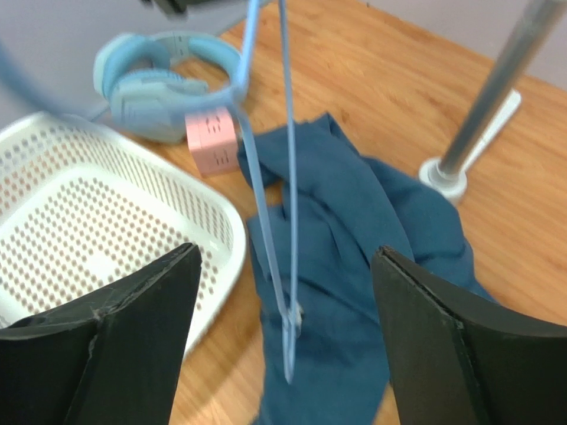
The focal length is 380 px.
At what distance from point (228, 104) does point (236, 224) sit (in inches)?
7.91

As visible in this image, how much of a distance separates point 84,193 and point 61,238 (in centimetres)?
6.6

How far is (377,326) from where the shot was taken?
0.32 metres

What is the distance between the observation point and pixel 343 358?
0.36m

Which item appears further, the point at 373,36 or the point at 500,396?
the point at 373,36

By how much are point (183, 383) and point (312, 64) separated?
0.49 metres

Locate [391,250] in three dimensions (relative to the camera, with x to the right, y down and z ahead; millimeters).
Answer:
(39, 14, 138)

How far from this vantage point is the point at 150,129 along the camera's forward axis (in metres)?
0.50

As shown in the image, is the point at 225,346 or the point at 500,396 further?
the point at 225,346

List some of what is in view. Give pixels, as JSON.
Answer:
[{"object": "hanger", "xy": [293, 212]}]

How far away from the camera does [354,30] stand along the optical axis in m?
0.64

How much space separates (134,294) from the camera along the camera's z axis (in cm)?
9.5

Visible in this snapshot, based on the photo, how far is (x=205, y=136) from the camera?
466mm

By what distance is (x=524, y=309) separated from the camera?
390mm

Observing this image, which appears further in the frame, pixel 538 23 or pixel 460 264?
pixel 460 264

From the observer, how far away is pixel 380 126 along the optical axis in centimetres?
53.0

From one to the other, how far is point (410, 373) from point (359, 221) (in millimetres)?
227

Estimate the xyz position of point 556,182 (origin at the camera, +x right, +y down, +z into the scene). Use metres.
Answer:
(0.336, -0.037, 0.463)
